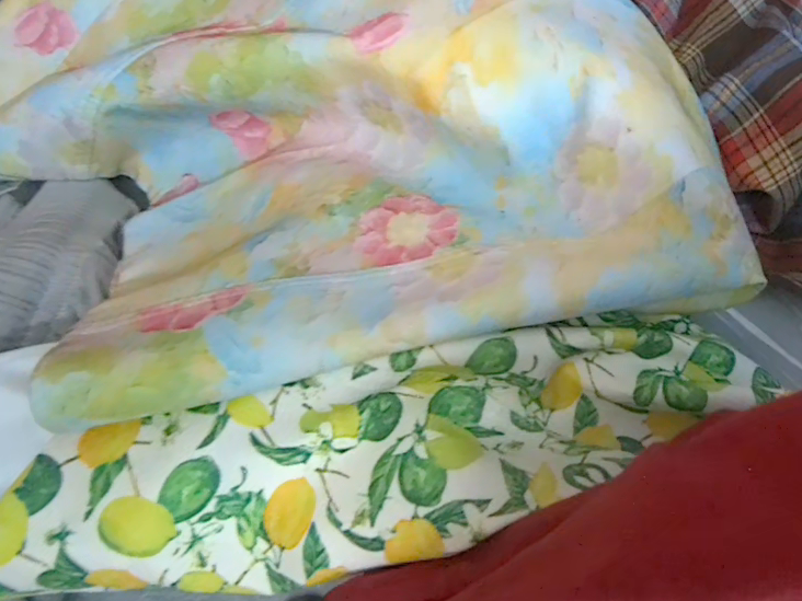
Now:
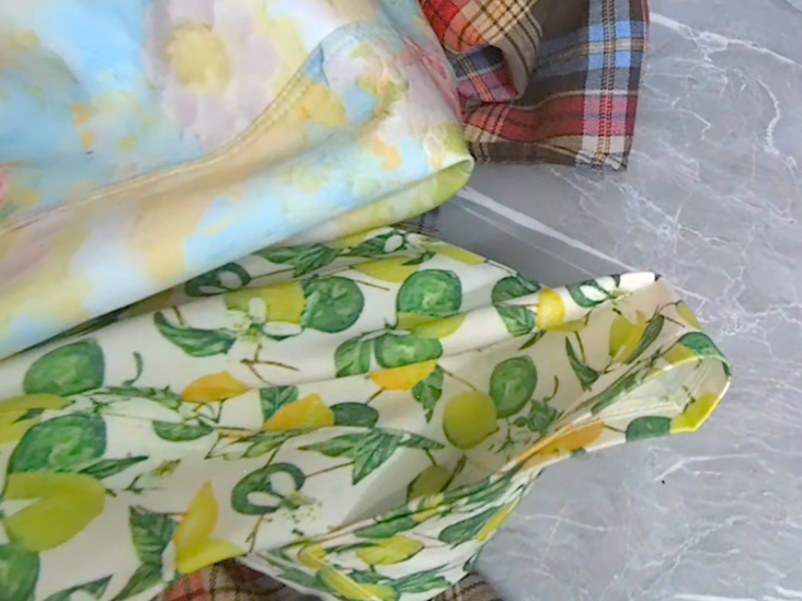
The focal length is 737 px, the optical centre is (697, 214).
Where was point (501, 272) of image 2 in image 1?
[753, 363]
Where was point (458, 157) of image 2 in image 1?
[760, 278]
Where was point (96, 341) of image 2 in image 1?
[514, 340]
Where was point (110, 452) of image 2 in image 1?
[482, 422]
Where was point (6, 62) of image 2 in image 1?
[469, 138]
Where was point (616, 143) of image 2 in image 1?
out of view
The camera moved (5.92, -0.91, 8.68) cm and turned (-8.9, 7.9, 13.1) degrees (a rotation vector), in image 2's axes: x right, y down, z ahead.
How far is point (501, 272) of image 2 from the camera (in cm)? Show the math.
Match in image 1: (753, 363)
Lens distortion: small, but non-square pixels can throw off triangulation
Depth by eye ≈ 28.2 cm
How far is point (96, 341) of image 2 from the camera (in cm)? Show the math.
Match in image 1: (514, 340)
Lens distortion: small, but non-square pixels can throw off triangulation
Depth by eye ≈ 20.6 cm
